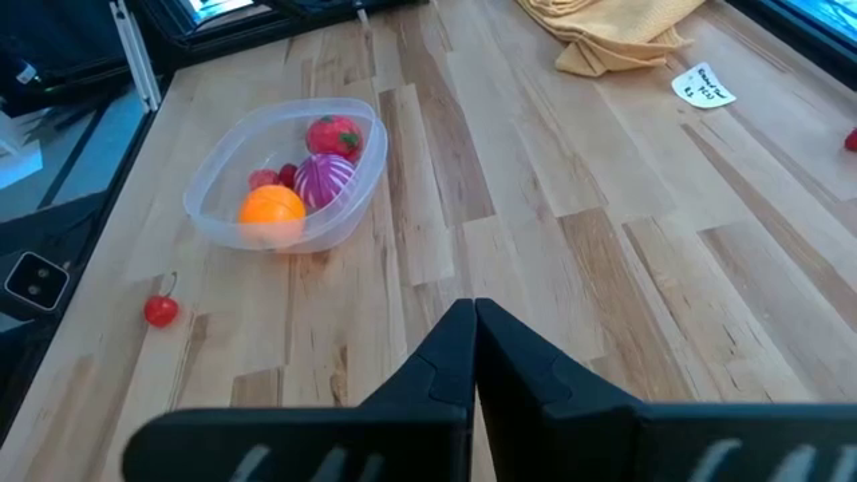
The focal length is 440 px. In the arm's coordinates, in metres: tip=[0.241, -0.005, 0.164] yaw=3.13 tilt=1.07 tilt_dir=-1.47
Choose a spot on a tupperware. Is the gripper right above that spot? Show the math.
Tupperware: at (214, 201)
Going straight down, the gripper lands at: (524, 478)
Gap right in the image: about -0.260 m
Gap up in the image: about 0.243 m
Image right, in the arm's axes = (cos(yaw), sin(yaw)) = (cos(3.13), sin(3.13)) = (-1.000, 0.012)
Image up, in the arm's axes = (-sin(yaw), cos(yaw)) = (-0.012, -1.000)
Move = gap right * image right + gap up * image up = -0.260 * (-1.000, 0.012) + 0.243 * (-0.012, -1.000) = (0.257, -0.246) m
Goal = tip + move = (0.241, -0.005) + (0.257, -0.246) = (0.498, -0.251) m
Distance to move = sqrt(0.257^2 + (-0.246)^2) = 0.356 m
Lined up (within 0.02 m)? 0.356 >= 0.02, so no
